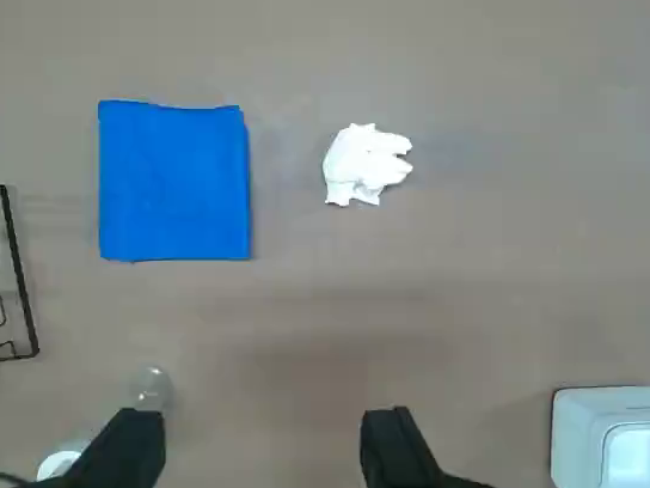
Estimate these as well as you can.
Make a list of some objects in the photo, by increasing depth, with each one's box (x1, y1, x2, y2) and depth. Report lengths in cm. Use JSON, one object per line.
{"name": "crumpled white tissue", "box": [323, 123, 412, 207], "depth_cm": 55.5}
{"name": "blue folded cloth", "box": [98, 100, 251, 262], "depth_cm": 56.5}
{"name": "clear plastic bottle", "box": [36, 366, 173, 481], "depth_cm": 62.0}

